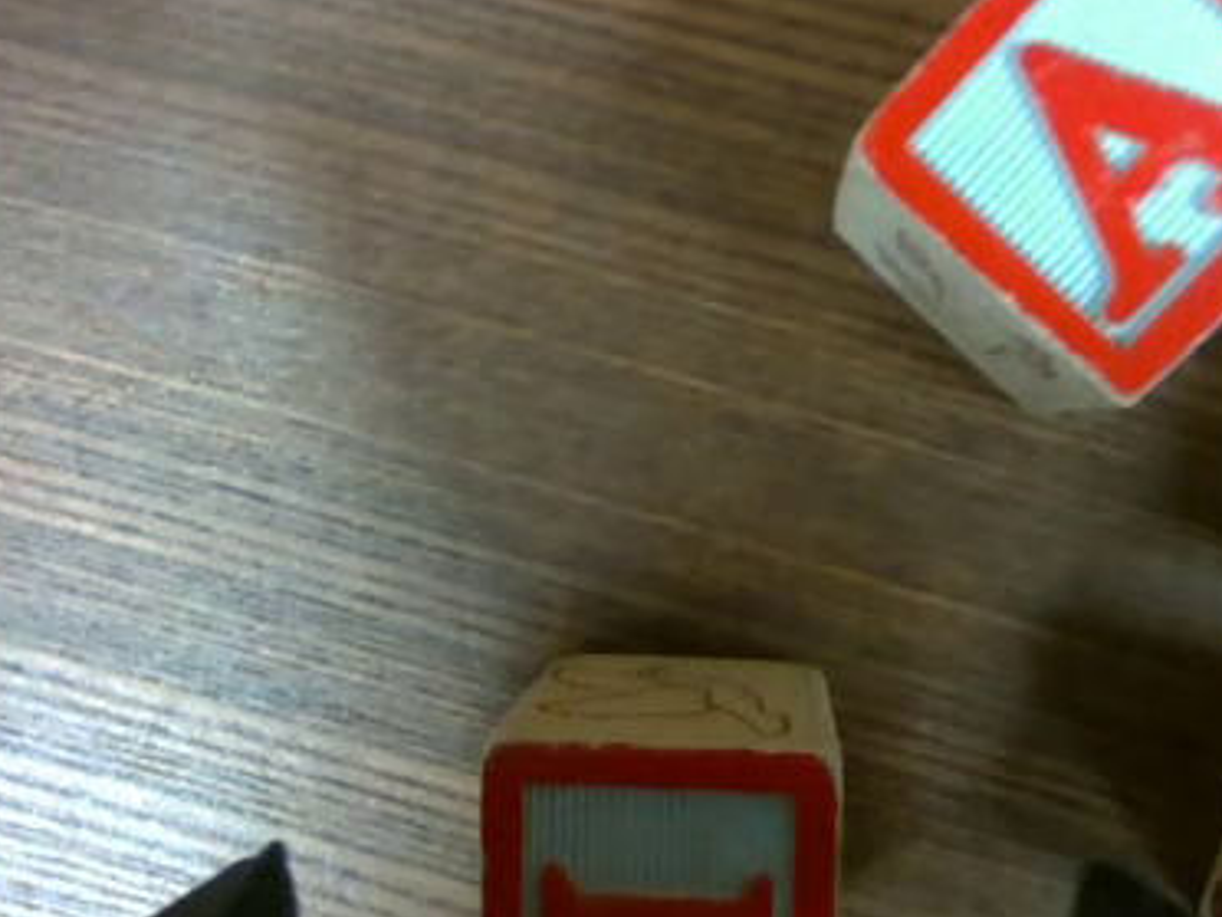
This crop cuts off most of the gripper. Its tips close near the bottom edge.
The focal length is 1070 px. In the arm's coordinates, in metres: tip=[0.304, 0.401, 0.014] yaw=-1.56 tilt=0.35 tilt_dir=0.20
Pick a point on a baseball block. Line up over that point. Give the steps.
Baseball block: pixel (665, 767)
Where the gripper would land: (677, 914)
Error right in the image ≈ -0.001 m
Error up in the image ≈ 0.016 m
Image right, in the arm's axes = (cos(yaw), sin(yaw)) = (cos(-1.56), sin(-1.56)) = (0.011, -1.000)
Image up, in the arm's axes = (-sin(yaw), cos(yaw)) = (1.000, 0.011)
Move = error right × image right + error up × image up = -0.001 × (0.011, -1.000) + 0.016 × (1.000, 0.011) = (0.016, 0.001) m
Goal = tip + move = (0.304, 0.401) + (0.016, 0.001) = (0.320, 0.402) m
Distance to move = √(0.016² + 0.001²) = 0.016 m
Lined up before the move (within 0.02 m)? 0.016 < 0.02, so yes
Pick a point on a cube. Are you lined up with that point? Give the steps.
Cube: pixel (1138, 119)
Where the gripper would land: (677, 914)
Error right in the image ≈ 0.034 m
Error up in the image ≈ 0.066 m
Image right, in the arm's axes = (cos(yaw), sin(yaw)) = (cos(-1.56), sin(-1.56)) = (0.011, -1.000)
Image up, in the arm's axes = (-sin(yaw), cos(yaw)) = (1.000, 0.011)
Move = error right × image right + error up × image up = 0.034 × (0.011, -1.000) + 0.066 × (1.000, 0.011) = (0.066, -0.033) m
Goal = tip + move = (0.304, 0.401) + (0.066, -0.033) = (0.370, 0.368) m
Distance to move = √(0.066² + (-0.033)²) = 0.074 m
Lined up (within 0.02 m)? 0.074 ≥ 0.02, so no
